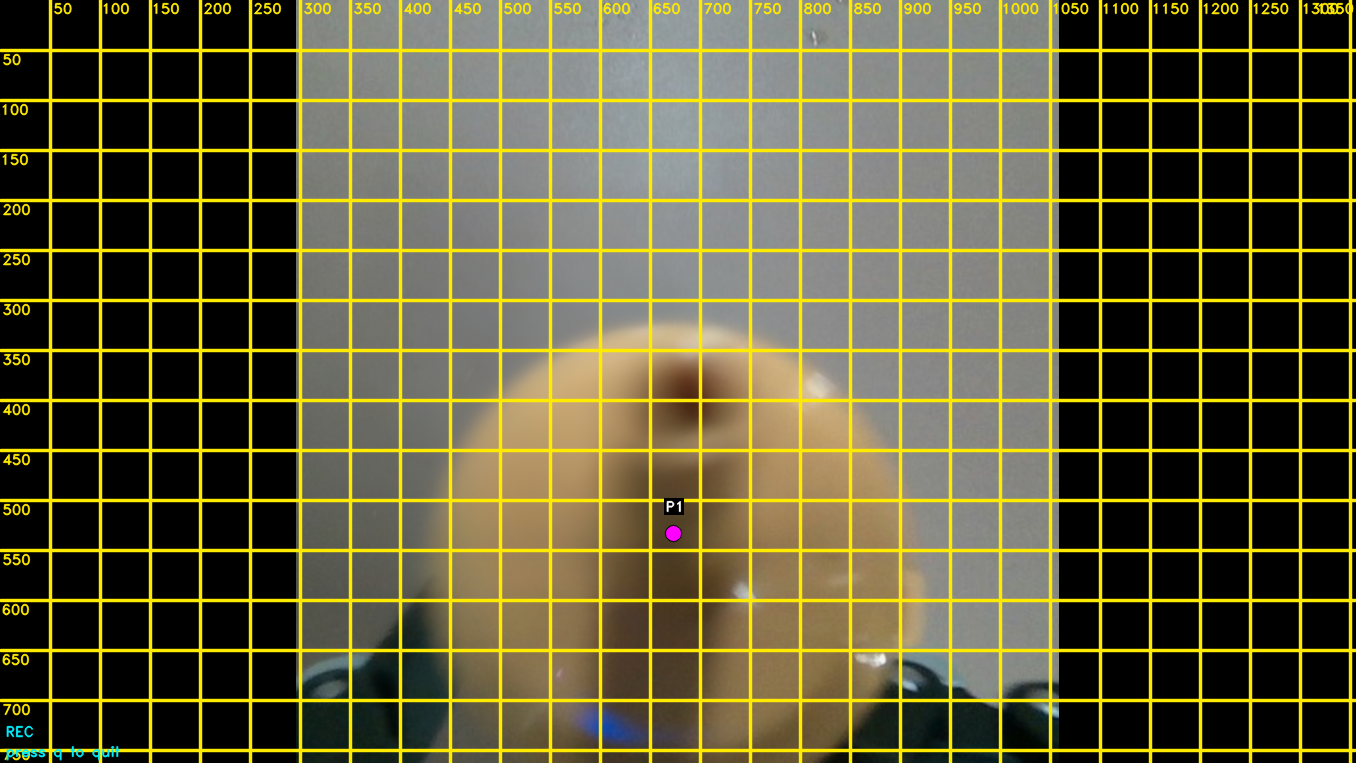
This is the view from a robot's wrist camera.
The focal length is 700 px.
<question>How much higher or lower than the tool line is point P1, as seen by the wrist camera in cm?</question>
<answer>1.9 up</answer>
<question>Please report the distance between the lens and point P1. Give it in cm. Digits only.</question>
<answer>15.0</answer>
